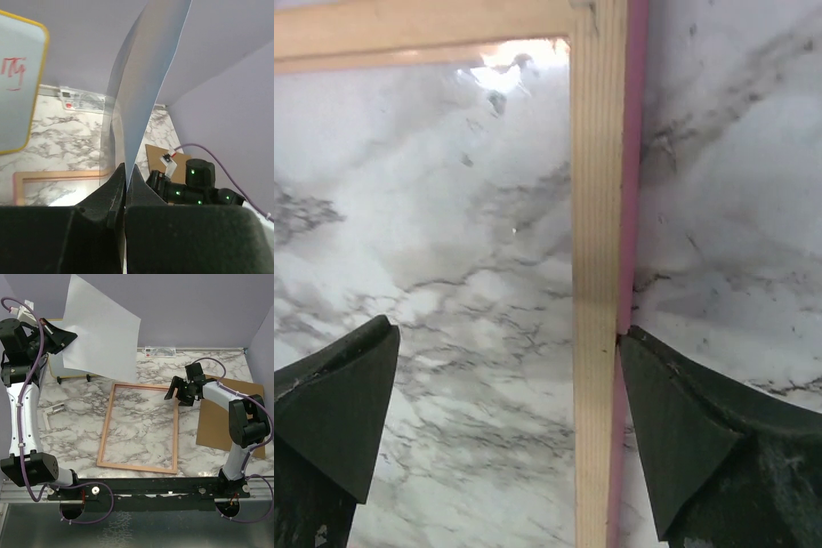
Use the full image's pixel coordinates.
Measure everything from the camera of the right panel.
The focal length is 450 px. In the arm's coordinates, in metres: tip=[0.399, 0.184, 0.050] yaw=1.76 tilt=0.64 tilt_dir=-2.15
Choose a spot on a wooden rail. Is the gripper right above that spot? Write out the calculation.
Wooden rail: pixel (595, 228)
Spot straight below the gripper: (551, 291)
Gap right in the image ≈ 0.023 m
Gap up in the image ≈ 0.035 m
Image right, in the arm's axes = (cos(yaw), sin(yaw)) = (cos(1.76), sin(1.76)) = (-0.188, 0.982)
Image up, in the arm's axes = (-sin(yaw), cos(yaw)) = (-0.982, -0.188)
Move = gap right * image right + gap up * image up = 0.023 * (-0.188, 0.982) + 0.035 * (-0.982, -0.188) = (-0.039, 0.016) m
New position = tip + move = (0.399, 0.184) + (-0.039, 0.016) = (0.360, 0.200) m
Length of the move = sqrt((-0.039)^2 + 0.016^2) = 0.042 m
Lined up (within 0.02 m)? 0.042 >= 0.02, so no
